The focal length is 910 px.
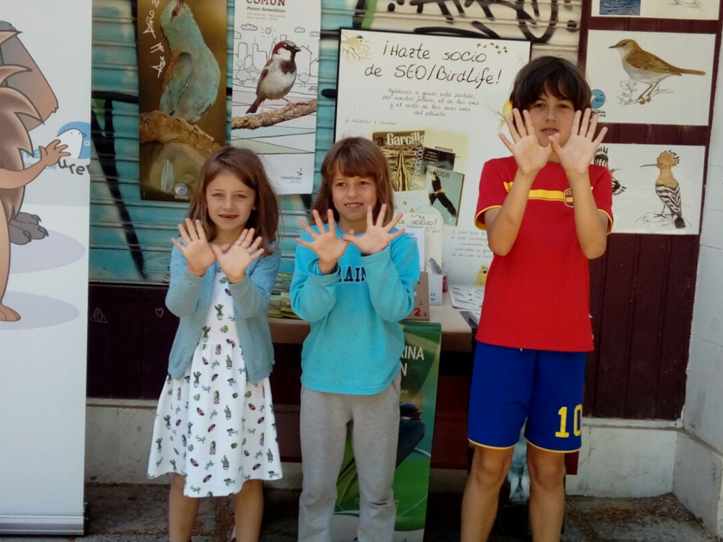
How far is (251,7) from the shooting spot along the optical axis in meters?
4.09

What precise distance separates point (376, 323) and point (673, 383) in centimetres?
196

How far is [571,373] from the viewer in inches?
124

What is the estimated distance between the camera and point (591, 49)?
4.13 metres

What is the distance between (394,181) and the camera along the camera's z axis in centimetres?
422

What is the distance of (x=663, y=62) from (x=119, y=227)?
8.64ft

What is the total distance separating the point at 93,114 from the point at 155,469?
1753 mm

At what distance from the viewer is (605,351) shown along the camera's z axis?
14.3 ft

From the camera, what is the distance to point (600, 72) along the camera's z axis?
4.14 meters

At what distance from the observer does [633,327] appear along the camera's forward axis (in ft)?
14.3

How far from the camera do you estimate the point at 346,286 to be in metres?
3.17

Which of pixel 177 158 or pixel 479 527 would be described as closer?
pixel 479 527

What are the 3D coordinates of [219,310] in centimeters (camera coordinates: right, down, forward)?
(-50, 14, 322)

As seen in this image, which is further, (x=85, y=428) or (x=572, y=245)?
(x=85, y=428)

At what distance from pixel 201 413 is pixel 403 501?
3.25 ft

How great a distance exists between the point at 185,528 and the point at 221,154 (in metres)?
1.38

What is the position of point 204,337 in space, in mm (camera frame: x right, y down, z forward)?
(-552, 235, 3215)

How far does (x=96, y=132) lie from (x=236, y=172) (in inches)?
51.1

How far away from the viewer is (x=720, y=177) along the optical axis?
411 cm

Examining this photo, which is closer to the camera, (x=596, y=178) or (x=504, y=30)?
(x=596, y=178)

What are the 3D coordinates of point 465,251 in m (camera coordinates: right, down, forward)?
(0.49, -0.09, 4.29)
